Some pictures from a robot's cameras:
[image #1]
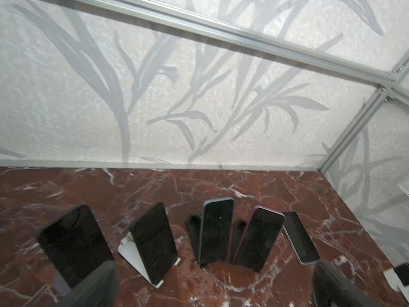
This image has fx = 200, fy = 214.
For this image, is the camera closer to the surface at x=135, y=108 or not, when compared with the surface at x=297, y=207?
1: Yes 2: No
1
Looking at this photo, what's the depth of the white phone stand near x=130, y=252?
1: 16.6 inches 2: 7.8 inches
1
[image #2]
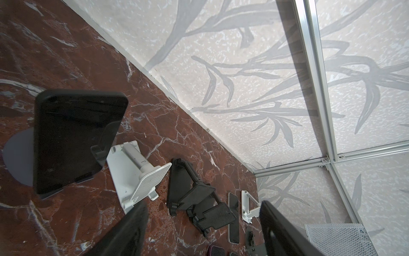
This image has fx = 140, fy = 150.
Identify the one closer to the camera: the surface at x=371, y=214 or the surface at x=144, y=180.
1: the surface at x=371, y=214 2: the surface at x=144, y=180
2
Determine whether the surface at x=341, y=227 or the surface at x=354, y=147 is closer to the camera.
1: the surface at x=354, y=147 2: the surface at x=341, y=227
2
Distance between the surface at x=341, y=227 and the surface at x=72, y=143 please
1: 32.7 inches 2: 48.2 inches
1
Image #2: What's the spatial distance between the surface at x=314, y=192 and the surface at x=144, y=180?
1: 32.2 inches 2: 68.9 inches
1
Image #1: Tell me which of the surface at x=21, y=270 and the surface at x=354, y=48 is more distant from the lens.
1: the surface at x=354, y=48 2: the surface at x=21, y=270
1
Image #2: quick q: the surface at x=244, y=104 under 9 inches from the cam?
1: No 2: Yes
1
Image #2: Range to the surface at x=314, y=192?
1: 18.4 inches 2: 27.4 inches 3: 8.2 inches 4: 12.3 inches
2
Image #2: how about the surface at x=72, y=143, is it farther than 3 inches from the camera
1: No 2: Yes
2
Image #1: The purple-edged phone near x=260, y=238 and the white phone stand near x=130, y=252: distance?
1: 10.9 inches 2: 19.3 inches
1
